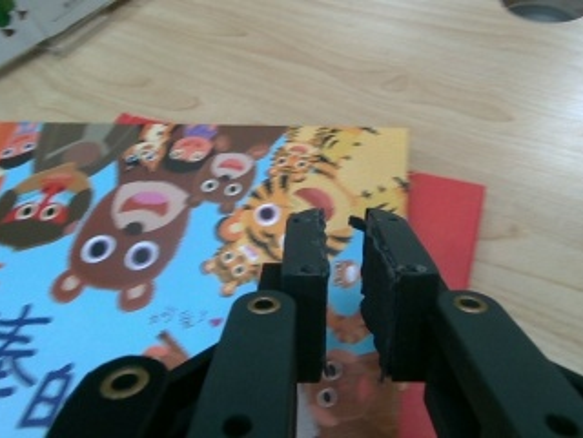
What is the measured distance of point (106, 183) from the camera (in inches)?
6.51

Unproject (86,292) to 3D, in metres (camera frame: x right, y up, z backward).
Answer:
(-0.070, -0.025, -0.138)

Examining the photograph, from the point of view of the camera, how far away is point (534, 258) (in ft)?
0.457

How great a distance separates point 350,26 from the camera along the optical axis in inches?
9.33

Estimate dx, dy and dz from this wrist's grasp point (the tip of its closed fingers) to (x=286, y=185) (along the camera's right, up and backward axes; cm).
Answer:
(-1.6, 1.9, -3.7)

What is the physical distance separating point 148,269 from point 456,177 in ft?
0.415

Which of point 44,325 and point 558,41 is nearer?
point 44,325

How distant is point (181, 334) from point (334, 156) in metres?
0.084

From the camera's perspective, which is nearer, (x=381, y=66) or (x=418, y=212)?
(x=418, y=212)

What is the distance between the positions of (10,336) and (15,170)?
0.080m

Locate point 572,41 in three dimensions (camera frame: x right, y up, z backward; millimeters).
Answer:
(149, 94, -200)

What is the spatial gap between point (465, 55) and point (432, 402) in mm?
195

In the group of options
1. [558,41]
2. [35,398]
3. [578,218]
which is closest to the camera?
[35,398]

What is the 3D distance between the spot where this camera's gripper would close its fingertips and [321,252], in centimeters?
3.4

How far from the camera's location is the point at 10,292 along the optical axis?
14.3 centimetres

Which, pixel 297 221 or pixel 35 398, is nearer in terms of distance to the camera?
pixel 297 221

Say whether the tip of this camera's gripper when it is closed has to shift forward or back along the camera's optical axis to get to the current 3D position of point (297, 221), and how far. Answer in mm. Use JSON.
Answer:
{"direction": "back", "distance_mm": 19}

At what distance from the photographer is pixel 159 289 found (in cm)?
13.4

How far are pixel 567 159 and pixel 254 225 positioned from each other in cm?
13.3

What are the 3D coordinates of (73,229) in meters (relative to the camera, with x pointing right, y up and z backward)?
(-0.083, -0.004, -0.155)

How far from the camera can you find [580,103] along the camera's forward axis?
176mm

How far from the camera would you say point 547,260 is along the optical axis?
0.138 metres

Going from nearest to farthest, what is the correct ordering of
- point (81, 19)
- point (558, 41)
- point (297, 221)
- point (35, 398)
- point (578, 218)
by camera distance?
point (297, 221) → point (35, 398) → point (578, 218) → point (558, 41) → point (81, 19)

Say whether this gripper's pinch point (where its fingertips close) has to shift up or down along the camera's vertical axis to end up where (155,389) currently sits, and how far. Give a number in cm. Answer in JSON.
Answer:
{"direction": "down", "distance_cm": 1.7}

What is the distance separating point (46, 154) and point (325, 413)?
16.3 centimetres

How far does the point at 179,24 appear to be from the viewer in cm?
26.9

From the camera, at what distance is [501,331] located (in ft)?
0.200
